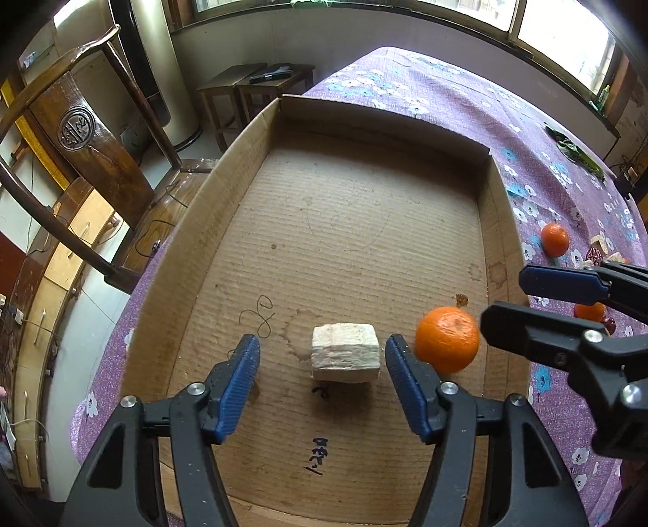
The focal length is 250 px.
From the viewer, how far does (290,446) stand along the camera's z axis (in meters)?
0.11

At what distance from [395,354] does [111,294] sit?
1.42 metres

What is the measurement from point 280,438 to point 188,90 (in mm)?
2026

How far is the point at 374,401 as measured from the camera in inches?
4.77

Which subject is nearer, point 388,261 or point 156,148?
point 388,261

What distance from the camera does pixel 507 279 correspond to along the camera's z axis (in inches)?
5.43

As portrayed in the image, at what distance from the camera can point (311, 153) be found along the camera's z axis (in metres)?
0.20

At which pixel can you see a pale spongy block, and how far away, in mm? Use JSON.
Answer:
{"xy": [346, 357], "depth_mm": 106}

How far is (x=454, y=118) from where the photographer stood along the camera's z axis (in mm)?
262

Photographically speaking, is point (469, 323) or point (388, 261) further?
point (388, 261)

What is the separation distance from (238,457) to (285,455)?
2.7 cm

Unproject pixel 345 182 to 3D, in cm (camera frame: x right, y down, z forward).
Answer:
(1.7, -7.0, 18.4)

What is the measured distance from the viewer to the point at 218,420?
0.06 metres

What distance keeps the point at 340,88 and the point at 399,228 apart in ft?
0.80

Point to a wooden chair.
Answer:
(93,134)

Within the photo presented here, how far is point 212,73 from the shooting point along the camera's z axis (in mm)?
1117

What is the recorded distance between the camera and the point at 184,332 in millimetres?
133

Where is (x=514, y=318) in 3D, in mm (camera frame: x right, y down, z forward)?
(72, 17, 72)

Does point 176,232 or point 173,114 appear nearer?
point 176,232
